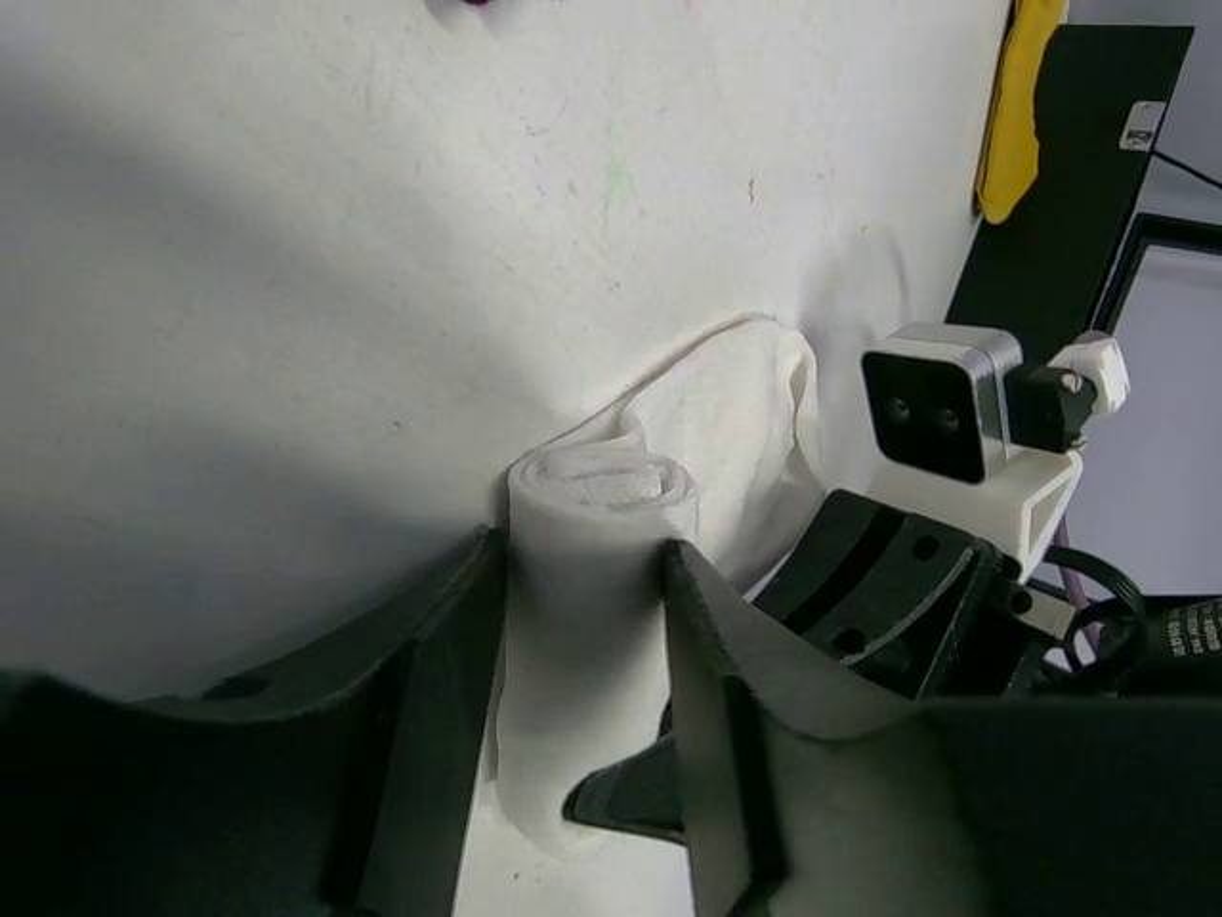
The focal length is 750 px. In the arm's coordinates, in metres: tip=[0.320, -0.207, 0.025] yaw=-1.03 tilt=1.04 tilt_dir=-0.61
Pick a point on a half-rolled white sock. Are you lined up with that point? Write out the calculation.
Half-rolled white sock: pixel (592, 501)
Where the gripper would land if it went straight down: (578, 552)
Error right in the picture ≈ 0.000 m
Error up in the picture ≈ 0.013 m
Picture right, in the arm's axes = (cos(yaw), sin(yaw)) = (cos(-1.03), sin(-1.03)) = (0.515, -0.857)
Picture up, in the arm's axes = (-sin(yaw), cos(yaw)) = (0.857, 0.515)
Move = error right × picture right + error up × picture up = 0.000 × (0.515, -0.857) + 0.013 × (0.857, 0.515) = (0.011, 0.007) m
New position = tip + move = (0.320, -0.207) + (0.011, 0.007) = (0.331, -0.200) m
Distance to move = √(0.011² + 0.007²) = 0.013 m
Lined up (within 0.02 m)? 0.013 < 0.02, so yes
